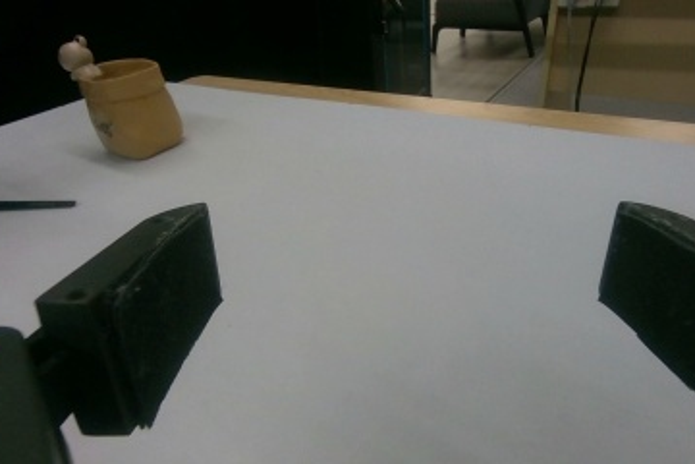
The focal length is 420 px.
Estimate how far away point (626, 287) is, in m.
0.087
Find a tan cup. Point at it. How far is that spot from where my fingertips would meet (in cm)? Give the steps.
Where the fingertips would meet: at (413, 256), depth ≈ 11.2 cm
Tan cup: at (132, 107), depth ≈ 37.7 cm
Ahead = object depth − fingertip depth = 37.7 − 11.2 = 26.5 cm
Right of the fingertips ≈ -23.3 cm
Down from the fingertips ≈ -11.9 cm
Distance = √(ahead² + right² + down²) = √(26.5² + (-23.3)² + (-11.9)²) = 37.2 cm
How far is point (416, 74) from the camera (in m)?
2.031
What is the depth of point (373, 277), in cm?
24.0
